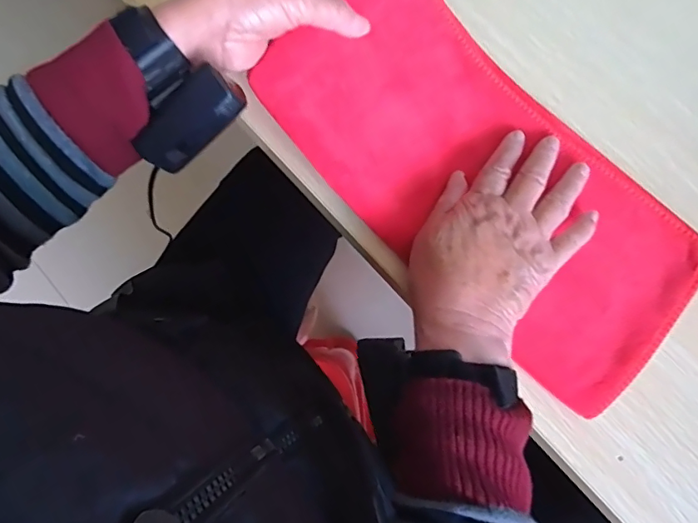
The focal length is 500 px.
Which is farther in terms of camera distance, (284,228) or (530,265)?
(284,228)

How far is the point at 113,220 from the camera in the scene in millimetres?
571

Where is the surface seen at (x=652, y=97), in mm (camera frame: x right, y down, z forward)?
(242, -132, 420)

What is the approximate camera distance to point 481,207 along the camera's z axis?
0.332 meters

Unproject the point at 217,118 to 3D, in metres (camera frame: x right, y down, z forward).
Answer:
(-0.076, -0.082, 0.284)

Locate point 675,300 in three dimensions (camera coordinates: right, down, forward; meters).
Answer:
(0.221, 0.026, 0.358)

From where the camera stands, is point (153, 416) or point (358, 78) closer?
point (153, 416)

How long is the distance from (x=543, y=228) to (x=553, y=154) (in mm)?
65

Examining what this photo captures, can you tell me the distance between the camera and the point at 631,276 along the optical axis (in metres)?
0.366

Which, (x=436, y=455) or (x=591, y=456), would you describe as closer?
(x=436, y=455)

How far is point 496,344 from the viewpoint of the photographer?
296 millimetres

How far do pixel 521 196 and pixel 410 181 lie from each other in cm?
7.4

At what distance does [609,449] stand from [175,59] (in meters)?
0.372

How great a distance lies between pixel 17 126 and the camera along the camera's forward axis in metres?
0.273

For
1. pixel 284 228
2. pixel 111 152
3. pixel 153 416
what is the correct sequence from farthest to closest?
pixel 284 228 → pixel 111 152 → pixel 153 416

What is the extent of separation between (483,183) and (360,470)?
21.0cm

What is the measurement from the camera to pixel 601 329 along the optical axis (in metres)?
0.354

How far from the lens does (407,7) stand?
0.351 m

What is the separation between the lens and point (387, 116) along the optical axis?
35.6 centimetres

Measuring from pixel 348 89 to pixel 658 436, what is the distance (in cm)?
31.4

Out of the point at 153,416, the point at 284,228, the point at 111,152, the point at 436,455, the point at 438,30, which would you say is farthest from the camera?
the point at 284,228

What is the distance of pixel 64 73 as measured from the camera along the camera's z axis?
0.948 feet

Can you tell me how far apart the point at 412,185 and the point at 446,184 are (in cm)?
2.6
